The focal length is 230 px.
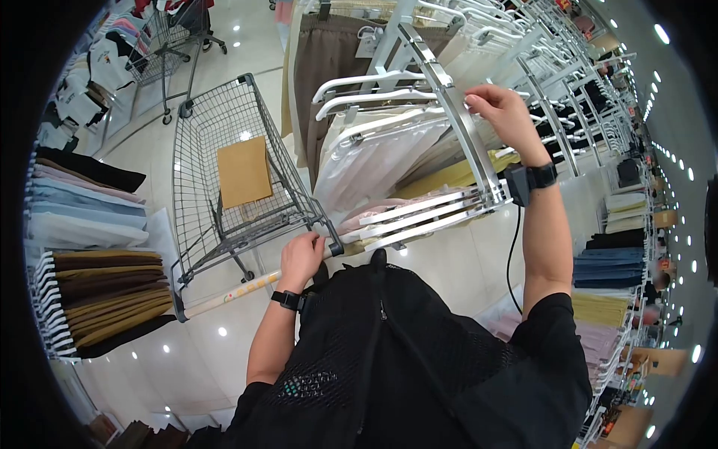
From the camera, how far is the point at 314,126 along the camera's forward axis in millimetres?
517

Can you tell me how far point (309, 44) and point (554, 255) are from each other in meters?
0.63

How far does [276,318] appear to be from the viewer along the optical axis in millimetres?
401

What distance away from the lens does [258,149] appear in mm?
928

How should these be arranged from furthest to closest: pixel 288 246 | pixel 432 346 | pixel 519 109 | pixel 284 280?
pixel 288 246 > pixel 284 280 > pixel 519 109 > pixel 432 346

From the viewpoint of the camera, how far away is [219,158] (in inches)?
34.96

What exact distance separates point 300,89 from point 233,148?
0.62 metres

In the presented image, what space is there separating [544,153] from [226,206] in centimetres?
115.2

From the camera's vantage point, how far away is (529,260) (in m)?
0.35

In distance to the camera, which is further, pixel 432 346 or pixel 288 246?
pixel 288 246

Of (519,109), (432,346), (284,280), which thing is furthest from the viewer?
(284,280)

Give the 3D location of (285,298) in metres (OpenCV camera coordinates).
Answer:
(-0.179, 0.139, 0.427)

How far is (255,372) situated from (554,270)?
1.874 feet

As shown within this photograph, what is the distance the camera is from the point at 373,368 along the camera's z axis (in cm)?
21.3

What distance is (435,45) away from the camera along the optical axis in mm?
424

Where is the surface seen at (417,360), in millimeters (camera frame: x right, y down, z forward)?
(47, 141, 216)

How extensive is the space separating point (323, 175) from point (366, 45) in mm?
338

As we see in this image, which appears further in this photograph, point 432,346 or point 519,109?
point 519,109

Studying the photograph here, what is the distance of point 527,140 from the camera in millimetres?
269

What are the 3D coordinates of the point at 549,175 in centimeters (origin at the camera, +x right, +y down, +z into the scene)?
(27.1, -8.4, 27.1)

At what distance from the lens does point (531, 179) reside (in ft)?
0.96

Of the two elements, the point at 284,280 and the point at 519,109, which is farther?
the point at 284,280

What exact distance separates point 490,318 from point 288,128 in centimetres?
196.9
